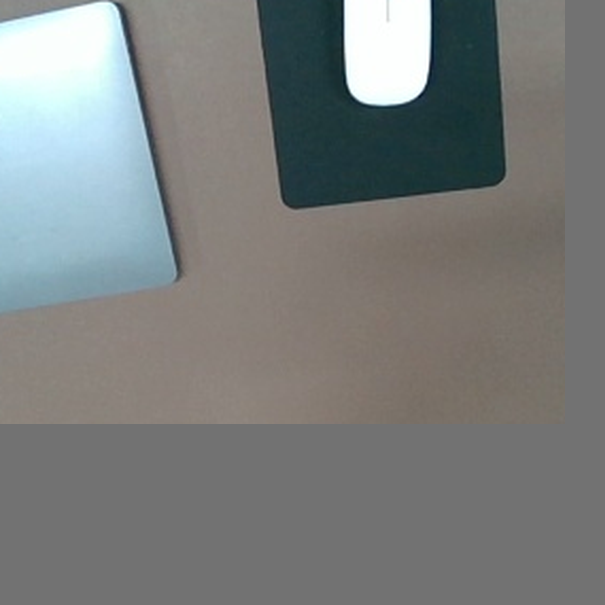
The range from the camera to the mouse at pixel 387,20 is 56.5 cm.
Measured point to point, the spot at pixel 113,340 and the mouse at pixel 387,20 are 32.0 cm apart.
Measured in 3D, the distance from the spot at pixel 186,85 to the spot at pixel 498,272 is 27.2 cm.
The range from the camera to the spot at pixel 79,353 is 64.9 cm.
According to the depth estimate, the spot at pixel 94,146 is 60.1 cm from the camera.
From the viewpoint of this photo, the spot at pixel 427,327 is 63.9 cm away.
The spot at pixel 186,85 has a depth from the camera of 60.1 cm.
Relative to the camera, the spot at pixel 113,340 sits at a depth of 64.6 cm.
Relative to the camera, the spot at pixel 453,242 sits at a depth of 62.4 cm.
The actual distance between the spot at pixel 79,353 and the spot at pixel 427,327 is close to 27.6 cm.
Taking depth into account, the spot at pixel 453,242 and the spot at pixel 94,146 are 27.6 cm apart.
